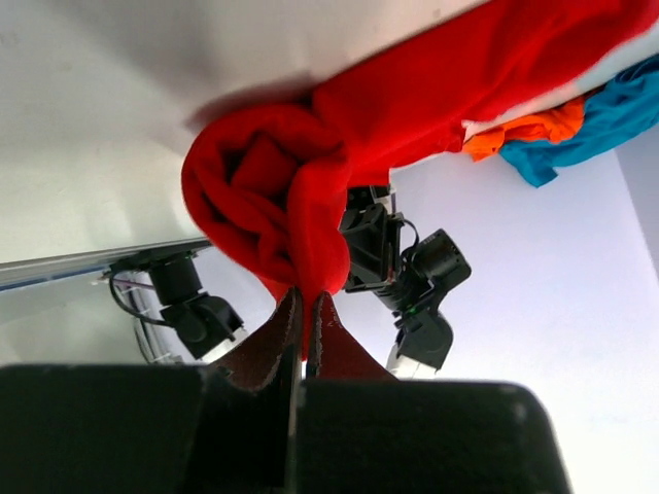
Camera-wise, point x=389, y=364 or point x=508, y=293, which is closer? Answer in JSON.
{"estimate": "point x=389, y=364"}

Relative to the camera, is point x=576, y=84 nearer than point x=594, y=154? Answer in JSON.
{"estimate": true}

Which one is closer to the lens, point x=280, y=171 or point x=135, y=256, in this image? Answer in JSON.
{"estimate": "point x=280, y=171"}

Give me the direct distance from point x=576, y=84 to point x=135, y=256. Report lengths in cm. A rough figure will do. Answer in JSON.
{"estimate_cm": 56}

